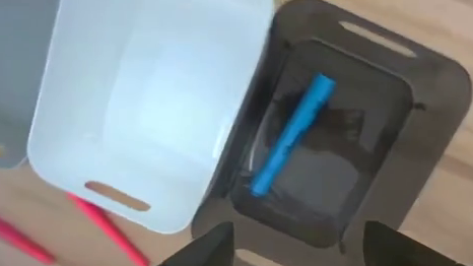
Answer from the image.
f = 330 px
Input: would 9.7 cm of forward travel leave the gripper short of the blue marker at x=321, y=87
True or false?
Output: True.
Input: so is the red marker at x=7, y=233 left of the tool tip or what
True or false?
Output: True.
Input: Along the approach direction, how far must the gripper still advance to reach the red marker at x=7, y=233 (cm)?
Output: Estimated 22 cm.
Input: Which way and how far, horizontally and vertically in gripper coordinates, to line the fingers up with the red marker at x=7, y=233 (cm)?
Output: The alignment correction needed for the red marker at x=7, y=233 in the gripper's own frame is 30 cm left and 12 cm down.
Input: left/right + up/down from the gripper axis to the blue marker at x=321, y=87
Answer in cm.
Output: The alignment correction needed for the blue marker at x=321, y=87 in the gripper's own frame is 3 cm right and 3 cm up.
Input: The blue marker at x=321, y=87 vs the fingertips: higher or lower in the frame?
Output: The blue marker at x=321, y=87 is higher in the frame.
